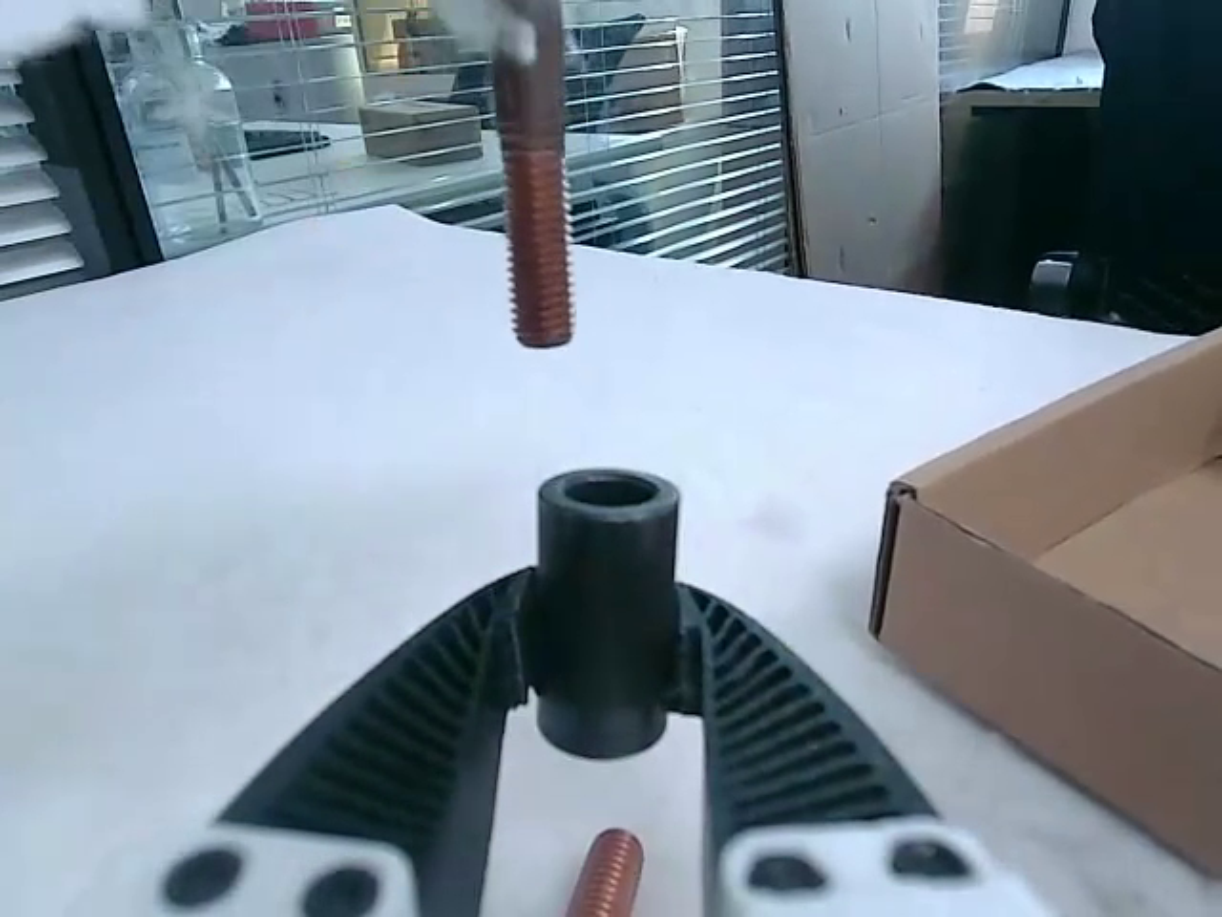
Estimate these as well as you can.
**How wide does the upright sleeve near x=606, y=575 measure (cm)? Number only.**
2.1

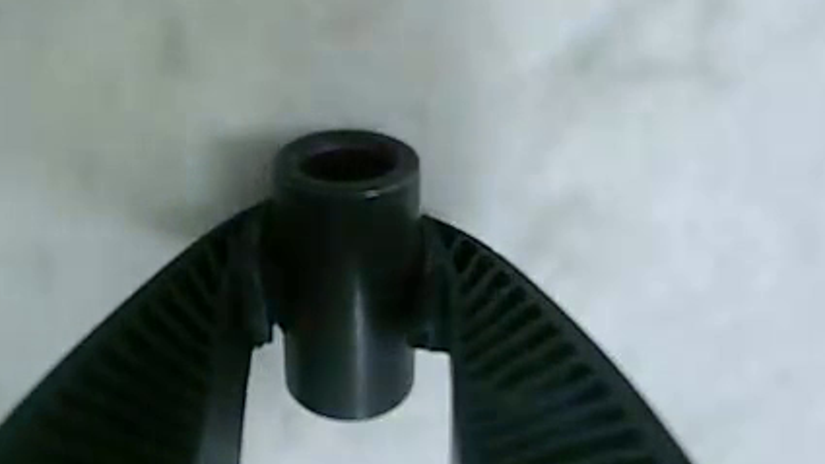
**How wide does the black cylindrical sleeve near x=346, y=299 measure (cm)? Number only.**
2.3

